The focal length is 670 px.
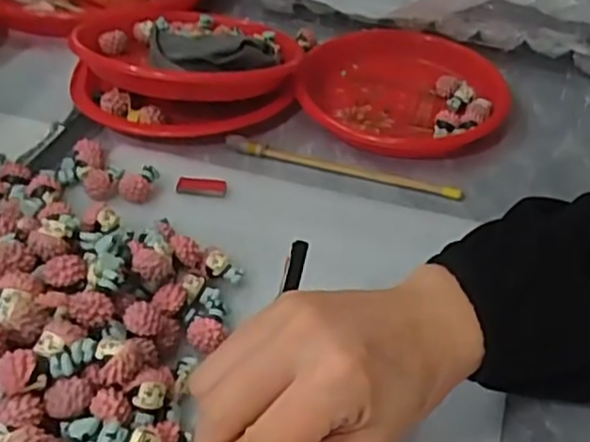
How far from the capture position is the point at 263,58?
1.759 ft

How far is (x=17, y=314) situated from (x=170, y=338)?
3.01 inches

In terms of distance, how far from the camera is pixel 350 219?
18.50 inches

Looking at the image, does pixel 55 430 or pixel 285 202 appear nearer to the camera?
pixel 55 430

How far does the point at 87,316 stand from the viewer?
1.170 feet

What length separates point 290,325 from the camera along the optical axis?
24.6cm

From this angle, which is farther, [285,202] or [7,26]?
[7,26]

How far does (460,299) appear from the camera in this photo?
0.926ft

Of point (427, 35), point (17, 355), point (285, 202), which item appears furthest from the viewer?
point (427, 35)

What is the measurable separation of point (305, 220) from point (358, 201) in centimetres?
4.2

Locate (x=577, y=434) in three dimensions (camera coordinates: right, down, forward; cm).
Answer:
(15.2, 11.5, 34.8)

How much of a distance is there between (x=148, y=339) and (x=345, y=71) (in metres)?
0.34

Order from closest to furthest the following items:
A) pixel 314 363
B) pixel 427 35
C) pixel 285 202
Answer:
1. pixel 314 363
2. pixel 285 202
3. pixel 427 35

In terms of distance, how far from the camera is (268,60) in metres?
0.54

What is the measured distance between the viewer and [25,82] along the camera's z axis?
604 millimetres

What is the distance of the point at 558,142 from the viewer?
54.8cm

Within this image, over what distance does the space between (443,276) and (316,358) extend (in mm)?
87

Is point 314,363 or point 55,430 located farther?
point 55,430

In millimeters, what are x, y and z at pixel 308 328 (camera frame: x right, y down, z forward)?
(6, 38, 242)

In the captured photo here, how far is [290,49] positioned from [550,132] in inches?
9.63

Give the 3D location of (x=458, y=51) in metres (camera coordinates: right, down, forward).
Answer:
(0.154, -0.159, 0.604)

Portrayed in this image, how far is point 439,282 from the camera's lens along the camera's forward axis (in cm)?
29.0

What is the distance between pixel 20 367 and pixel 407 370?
0.566 feet
